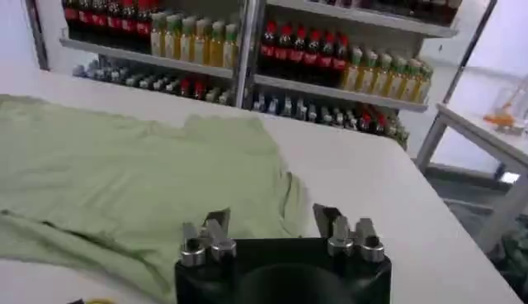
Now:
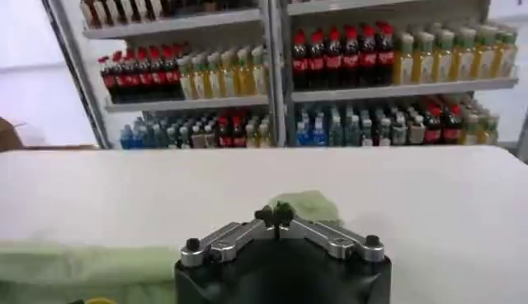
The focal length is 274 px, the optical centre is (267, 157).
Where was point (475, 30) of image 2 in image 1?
[406, 61]
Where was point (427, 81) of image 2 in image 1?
[365, 92]
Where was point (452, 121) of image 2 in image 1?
[377, 128]
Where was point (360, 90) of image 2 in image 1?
[312, 86]
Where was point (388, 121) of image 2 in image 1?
[330, 118]
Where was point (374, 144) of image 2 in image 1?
hidden
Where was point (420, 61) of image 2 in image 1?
[363, 74]
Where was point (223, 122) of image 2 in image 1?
[185, 86]
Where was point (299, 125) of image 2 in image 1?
[255, 104]
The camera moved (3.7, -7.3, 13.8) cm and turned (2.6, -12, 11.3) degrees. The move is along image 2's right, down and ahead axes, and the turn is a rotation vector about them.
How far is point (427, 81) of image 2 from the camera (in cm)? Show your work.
Same point in image 1: (365, 92)
Lens distortion: small
Without the rotation = (365, 92) rotated by (-2.6, 12, -11.3) degrees = (418, 74)
Disparity in x = 418 - 427 = -9 px, too small to triangulate
Depth ≈ 113.5 cm
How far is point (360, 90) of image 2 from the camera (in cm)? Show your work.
Same point in image 1: (312, 86)
Lens distortion: small
Without the rotation = (312, 86) rotated by (-2.6, 12, -11.3) degrees = (358, 82)
Disparity in y = 82 - 90 = -8 px, too small to triangulate
Depth ≈ 116.8 cm
